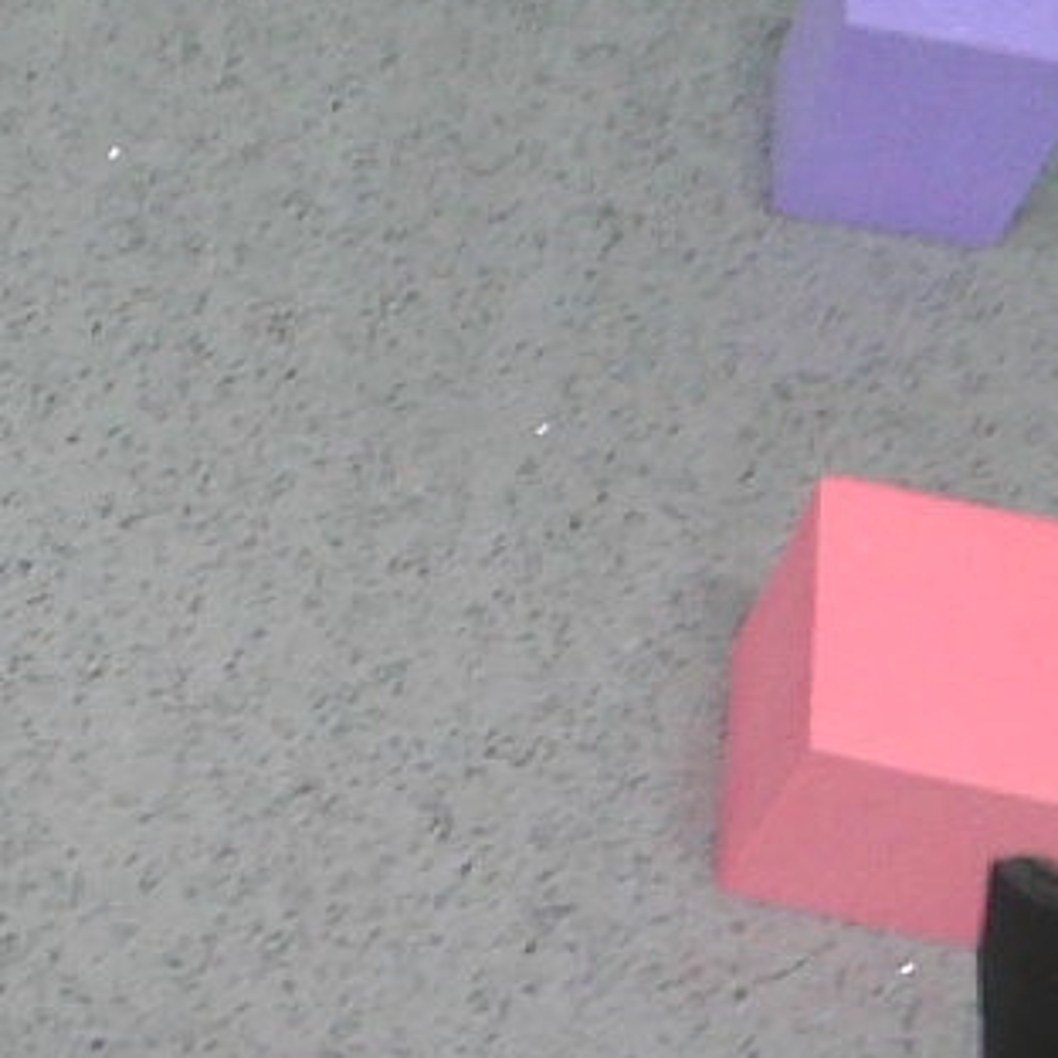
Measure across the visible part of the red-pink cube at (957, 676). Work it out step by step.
Real size ~ 8.2 cm
Opposite edges: (905, 930), (992, 511)
Size in pixels = sqrt((992 - 905)**2 + (930 - 511)**2) = 428 px
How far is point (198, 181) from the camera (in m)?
0.428
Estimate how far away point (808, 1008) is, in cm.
32.0
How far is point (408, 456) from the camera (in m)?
0.385
